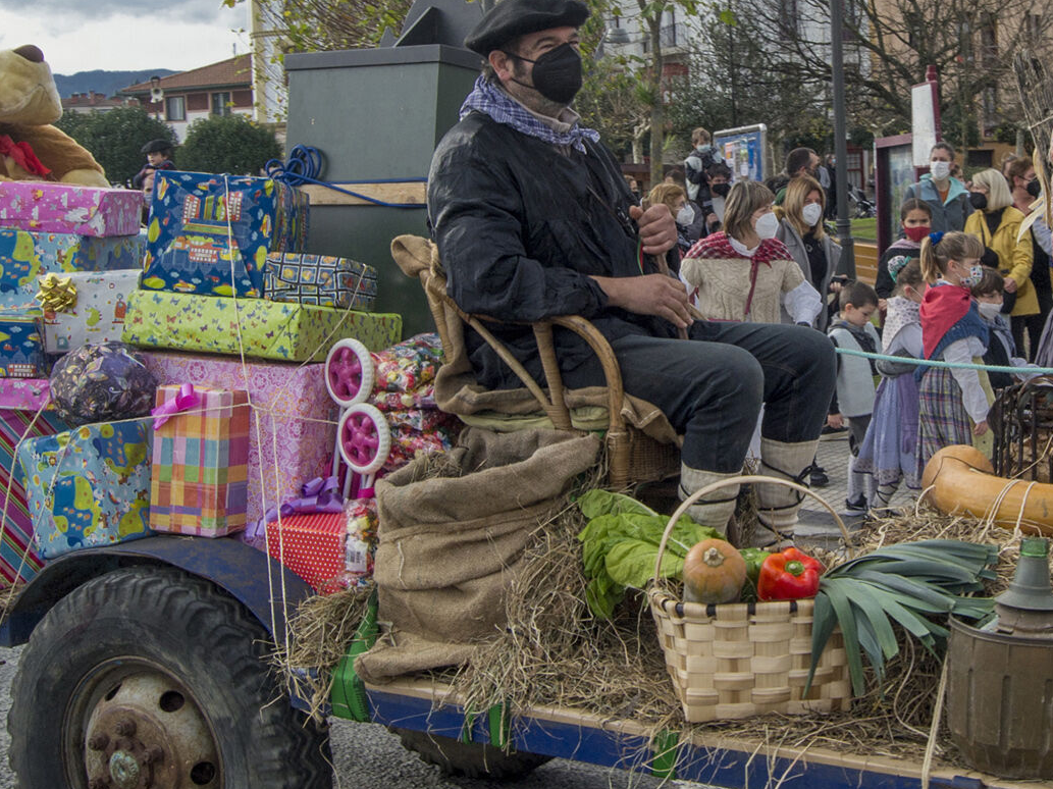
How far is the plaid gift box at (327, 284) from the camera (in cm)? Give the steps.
Edge pixels: (262, 273), (377, 287)
Real size ≈ 34.3 cm
Size in pixels = √((377 − 262)² + (287 − 273)²) = 116 px
Focal length ≈ 1400 px
Depth = focal length × real size ÷ size in pixels = 1400 × 34.3 ÷ 116 = 414.0 cm
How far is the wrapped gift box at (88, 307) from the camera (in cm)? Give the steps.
Edge pixels: (38, 287), (137, 287)
Real size ≈ 30.5 cm
Size in pixels = 137 − 38 = 99 px
Depth = focal length × real size ÷ size in pixels = 1400 × 30.5 ÷ 99 = 431.3 cm
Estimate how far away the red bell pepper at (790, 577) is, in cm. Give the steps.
Edge pixels: (759, 574), (821, 574)
Real size ≈ 13.1 cm
Size in pixels = 821 − 759 = 62 px
Depth = focal length × real size ÷ size in pixels = 1400 × 13.1 ÷ 62 = 295.8 cm
